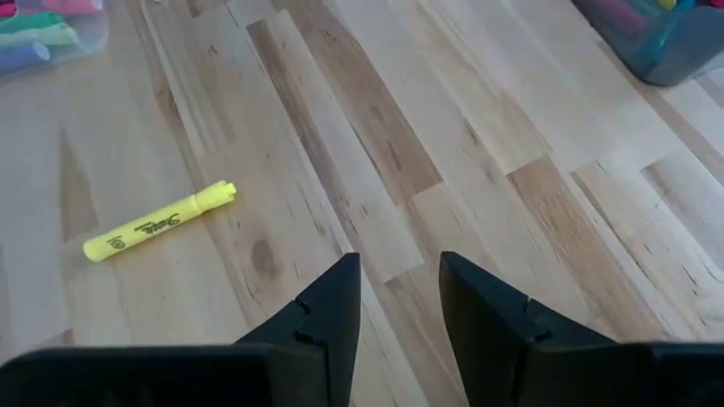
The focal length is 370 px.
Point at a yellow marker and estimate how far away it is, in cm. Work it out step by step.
Pixel: (109, 243)
Opposite edges: (86, 254), (234, 188)
Size in pixels = √((234 - 86)² + (254 - 188)²) = 162 px
Physical size ≈ 12.3 cm
Depth = focal length · physical size / size in pixels = 370 · 12.3 / 162 = 28.1 cm
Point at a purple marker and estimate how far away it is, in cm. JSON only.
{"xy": [24, 55], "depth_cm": 35.0}
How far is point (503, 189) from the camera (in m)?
0.28
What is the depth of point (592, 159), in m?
0.28
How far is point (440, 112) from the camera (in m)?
0.31
